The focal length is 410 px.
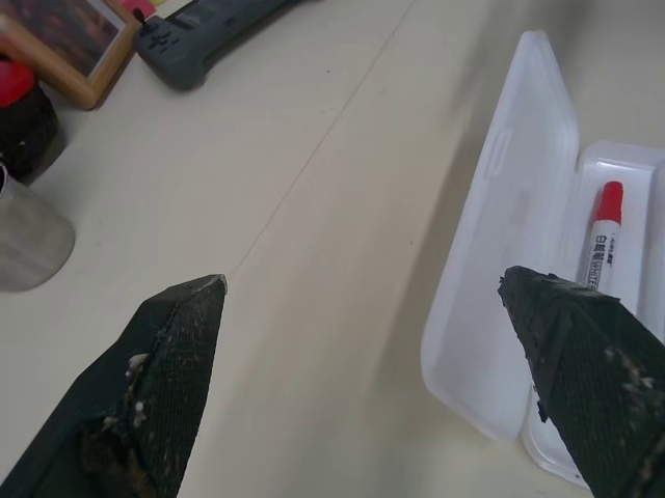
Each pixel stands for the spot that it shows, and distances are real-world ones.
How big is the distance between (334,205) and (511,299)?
20.9 centimetres

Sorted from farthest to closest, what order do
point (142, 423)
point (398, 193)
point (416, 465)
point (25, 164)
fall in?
point (25, 164) > point (398, 193) > point (416, 465) > point (142, 423)

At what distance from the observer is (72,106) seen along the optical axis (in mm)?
435

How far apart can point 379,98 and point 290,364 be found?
0.23m

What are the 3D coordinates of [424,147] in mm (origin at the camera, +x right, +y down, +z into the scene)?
(69, -78, 306)

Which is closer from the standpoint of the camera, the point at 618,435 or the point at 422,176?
the point at 618,435

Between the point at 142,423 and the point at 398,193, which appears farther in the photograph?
the point at 398,193

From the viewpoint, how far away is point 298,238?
0.29m

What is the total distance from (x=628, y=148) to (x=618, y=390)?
0.27 metres

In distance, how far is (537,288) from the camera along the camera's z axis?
8.5cm

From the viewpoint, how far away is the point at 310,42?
0.41 m

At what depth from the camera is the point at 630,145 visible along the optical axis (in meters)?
0.27

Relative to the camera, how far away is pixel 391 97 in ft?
1.12

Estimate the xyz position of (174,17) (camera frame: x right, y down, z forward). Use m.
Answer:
(-0.175, -0.259, 0.448)

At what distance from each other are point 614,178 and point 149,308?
288 millimetres

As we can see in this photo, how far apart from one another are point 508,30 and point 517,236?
24.5 cm

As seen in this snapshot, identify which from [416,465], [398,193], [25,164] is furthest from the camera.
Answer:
[25,164]

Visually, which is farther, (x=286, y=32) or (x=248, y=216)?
(x=286, y=32)

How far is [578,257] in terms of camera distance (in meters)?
0.24

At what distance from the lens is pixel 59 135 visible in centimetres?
41.2

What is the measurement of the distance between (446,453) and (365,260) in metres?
0.12

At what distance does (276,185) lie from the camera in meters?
0.32

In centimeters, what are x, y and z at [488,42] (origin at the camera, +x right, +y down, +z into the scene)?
(13.5, -18.2, 35.3)
